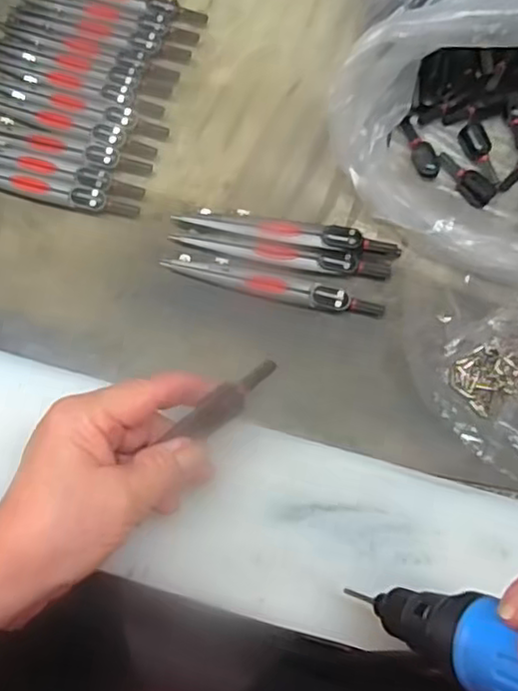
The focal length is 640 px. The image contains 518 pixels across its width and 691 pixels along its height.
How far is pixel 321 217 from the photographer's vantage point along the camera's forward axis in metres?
0.41

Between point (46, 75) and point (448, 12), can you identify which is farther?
point (46, 75)

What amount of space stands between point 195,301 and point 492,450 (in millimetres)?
185

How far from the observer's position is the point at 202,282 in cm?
38.2

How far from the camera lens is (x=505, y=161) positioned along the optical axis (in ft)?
1.46

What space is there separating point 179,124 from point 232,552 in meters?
0.27

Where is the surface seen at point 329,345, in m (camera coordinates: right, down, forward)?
(0.037, -0.001, 0.376)

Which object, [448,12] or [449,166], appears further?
[449,166]

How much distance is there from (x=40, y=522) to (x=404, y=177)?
12.33 inches

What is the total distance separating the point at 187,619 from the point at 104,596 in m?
0.06

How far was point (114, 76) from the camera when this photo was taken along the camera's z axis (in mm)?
412

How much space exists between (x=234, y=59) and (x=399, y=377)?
248 millimetres

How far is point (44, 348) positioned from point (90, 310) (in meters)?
0.04

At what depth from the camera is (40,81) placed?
1.345ft

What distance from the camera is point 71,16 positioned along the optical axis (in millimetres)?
430

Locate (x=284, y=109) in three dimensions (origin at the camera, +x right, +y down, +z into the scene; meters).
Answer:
(0.014, -0.159, 0.434)

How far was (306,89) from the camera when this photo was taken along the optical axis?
439 millimetres

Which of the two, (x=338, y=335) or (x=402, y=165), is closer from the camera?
(x=338, y=335)

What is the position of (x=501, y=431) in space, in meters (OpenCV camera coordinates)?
(0.132, 0.047, 0.379)

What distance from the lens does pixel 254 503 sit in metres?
0.33

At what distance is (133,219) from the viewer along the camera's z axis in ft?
1.28
